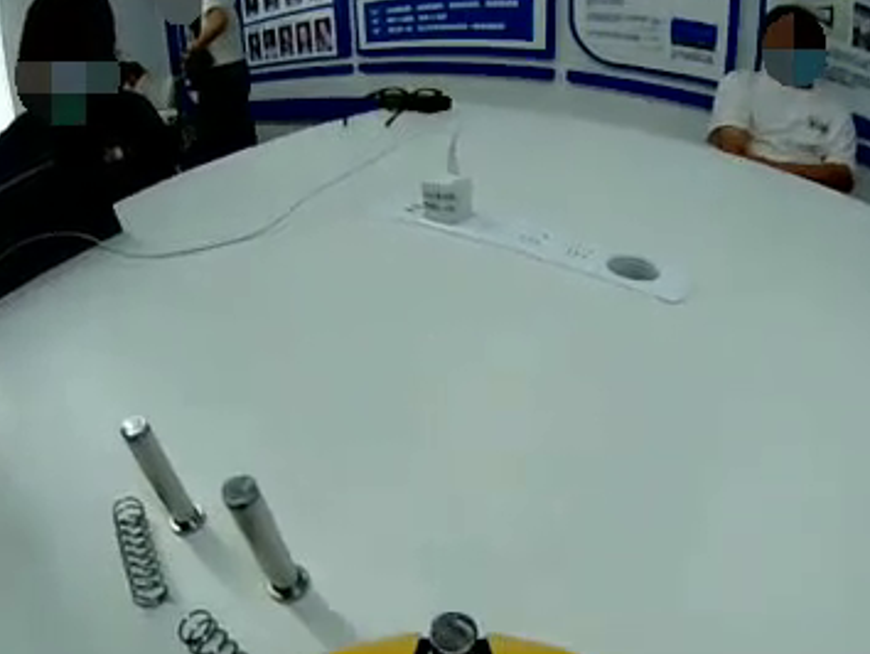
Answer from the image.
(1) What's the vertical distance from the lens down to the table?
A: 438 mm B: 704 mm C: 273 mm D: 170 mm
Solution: D
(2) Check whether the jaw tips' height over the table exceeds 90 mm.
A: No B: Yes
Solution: A
